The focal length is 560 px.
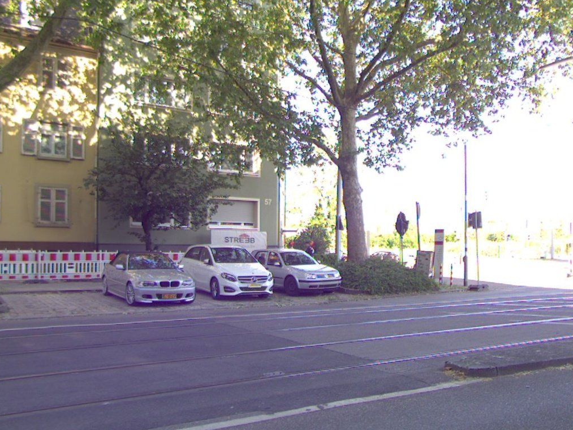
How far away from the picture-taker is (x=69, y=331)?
349 inches

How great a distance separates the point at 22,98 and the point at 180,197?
27.8ft

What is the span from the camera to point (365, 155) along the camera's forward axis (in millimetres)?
25350

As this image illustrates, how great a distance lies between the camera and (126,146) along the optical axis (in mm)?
22679

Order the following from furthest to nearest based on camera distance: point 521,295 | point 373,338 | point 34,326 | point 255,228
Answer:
point 255,228 > point 521,295 > point 34,326 > point 373,338

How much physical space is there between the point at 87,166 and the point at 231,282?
985 centimetres

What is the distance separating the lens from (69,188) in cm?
2628

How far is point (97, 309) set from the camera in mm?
13093

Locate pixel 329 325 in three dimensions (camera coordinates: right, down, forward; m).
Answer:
(0.75, 1.85, 9.61)

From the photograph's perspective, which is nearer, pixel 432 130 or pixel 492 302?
pixel 492 302

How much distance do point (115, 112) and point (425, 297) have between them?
18.1m

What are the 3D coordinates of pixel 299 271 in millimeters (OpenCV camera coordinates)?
(422, 1710, 17454)

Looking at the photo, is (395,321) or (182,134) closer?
(395,321)

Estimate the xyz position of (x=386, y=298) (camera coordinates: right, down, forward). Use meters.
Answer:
(2.77, 2.23, 15.31)

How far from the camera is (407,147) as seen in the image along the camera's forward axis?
84.2ft

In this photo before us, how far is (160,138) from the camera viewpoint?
25584 mm

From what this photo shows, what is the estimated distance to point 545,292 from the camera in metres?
16.7

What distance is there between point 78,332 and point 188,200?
54.4 ft

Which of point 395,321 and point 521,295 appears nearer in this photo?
point 395,321

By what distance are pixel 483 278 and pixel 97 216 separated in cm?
1796

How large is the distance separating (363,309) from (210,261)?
6.15 metres

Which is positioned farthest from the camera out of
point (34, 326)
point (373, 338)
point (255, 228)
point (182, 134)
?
point (255, 228)

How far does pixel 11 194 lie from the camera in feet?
81.9
